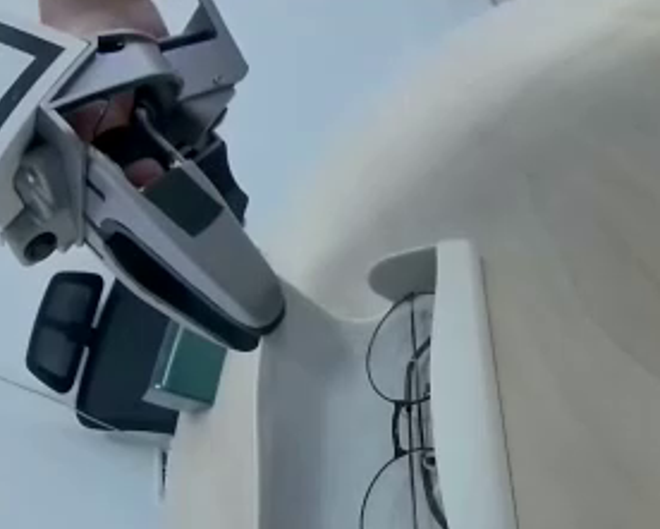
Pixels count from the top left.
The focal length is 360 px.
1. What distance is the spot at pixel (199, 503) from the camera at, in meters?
0.397
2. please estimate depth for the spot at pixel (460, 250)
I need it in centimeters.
16.0
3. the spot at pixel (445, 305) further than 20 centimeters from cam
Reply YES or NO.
NO
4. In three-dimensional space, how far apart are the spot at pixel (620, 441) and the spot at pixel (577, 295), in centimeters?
5.7
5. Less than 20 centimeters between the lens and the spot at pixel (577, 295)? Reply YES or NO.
YES
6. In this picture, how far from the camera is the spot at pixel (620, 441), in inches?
2.8
